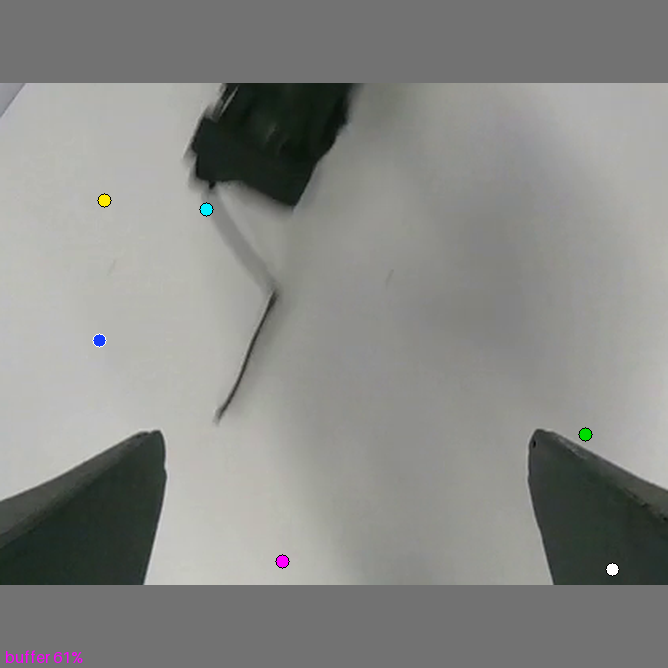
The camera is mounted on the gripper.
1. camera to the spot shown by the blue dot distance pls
385 mm.
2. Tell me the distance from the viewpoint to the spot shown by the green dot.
254 mm.
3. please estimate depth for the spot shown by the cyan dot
341 mm.
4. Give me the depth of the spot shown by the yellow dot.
376 mm.
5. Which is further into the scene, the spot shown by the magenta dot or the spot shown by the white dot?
The spot shown by the magenta dot.
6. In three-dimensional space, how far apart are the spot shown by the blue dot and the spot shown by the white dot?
345 mm.
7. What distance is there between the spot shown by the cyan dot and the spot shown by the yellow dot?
77 mm.
